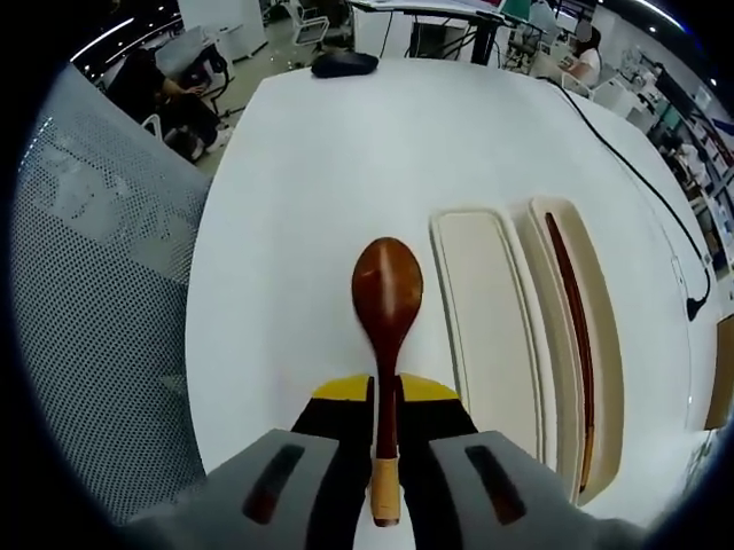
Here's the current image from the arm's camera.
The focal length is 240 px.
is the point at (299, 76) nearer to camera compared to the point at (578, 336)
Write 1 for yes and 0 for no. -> 0
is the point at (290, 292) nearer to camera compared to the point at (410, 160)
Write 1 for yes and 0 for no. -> 1
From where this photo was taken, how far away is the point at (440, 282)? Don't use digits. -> fourteen centimetres
